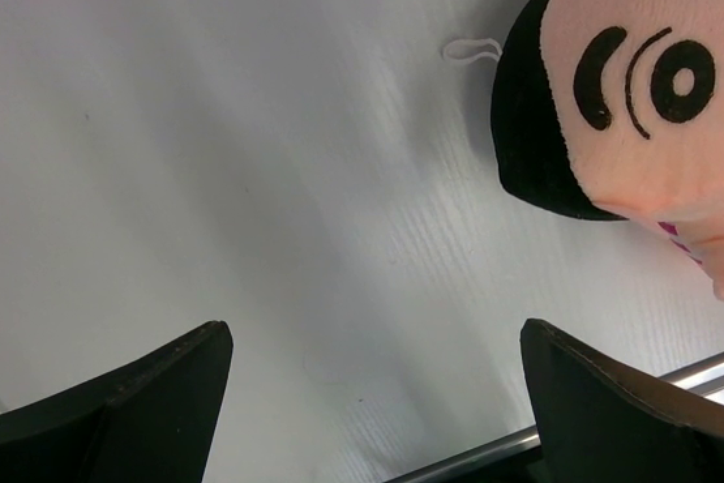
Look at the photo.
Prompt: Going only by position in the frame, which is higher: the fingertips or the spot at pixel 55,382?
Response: the fingertips

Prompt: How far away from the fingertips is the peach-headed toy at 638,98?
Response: 108 millimetres

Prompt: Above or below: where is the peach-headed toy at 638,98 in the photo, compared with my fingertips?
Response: above

